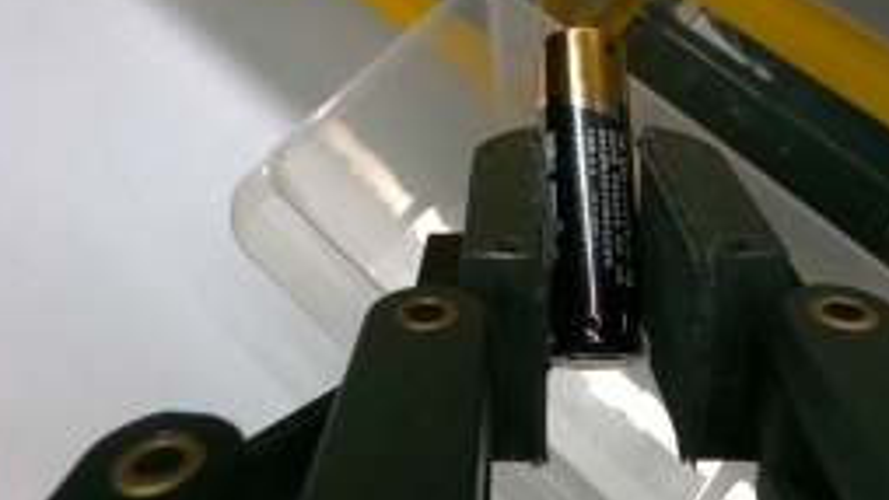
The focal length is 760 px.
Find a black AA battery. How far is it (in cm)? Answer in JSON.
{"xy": [582, 57], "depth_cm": 9.6}
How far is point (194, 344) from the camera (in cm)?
23.3
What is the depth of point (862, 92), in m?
0.147
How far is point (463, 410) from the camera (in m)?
0.054
